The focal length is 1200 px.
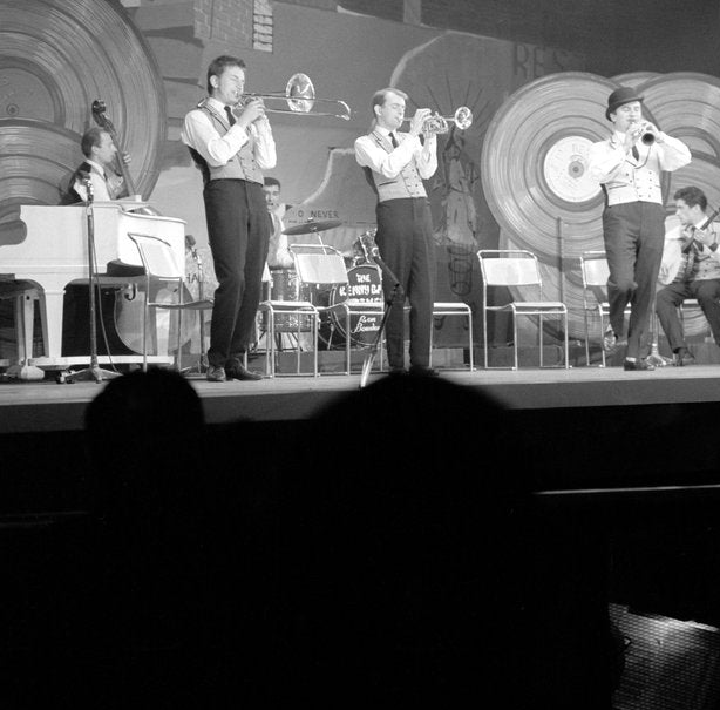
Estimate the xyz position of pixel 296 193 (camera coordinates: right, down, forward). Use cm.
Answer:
(-32, -80, 586)

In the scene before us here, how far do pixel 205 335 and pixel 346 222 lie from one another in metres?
0.93

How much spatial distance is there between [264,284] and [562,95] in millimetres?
2078

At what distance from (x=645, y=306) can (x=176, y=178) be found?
2.33 meters

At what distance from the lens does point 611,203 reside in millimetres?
5671

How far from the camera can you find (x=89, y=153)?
552cm

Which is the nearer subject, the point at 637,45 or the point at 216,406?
the point at 216,406

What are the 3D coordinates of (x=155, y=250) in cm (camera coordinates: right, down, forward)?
(-87, -44, 505)

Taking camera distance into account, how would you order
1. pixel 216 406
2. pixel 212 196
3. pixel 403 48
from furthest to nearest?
1. pixel 403 48
2. pixel 212 196
3. pixel 216 406

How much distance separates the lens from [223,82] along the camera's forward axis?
4.98 metres

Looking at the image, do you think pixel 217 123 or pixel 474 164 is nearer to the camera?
pixel 217 123

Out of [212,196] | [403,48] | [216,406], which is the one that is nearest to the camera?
[216,406]

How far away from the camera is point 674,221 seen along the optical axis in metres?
6.40

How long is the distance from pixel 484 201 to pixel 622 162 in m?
0.83

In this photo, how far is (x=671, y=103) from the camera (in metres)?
6.45

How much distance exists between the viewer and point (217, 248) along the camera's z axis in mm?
4937

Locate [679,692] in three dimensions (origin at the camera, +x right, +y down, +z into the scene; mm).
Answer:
(856, 901, 3277)

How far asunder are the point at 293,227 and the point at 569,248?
149 centimetres

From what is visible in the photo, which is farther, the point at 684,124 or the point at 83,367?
the point at 684,124

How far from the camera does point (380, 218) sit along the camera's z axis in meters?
5.26

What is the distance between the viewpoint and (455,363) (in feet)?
19.2

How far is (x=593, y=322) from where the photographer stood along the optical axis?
634cm

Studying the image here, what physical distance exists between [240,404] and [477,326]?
2.34m
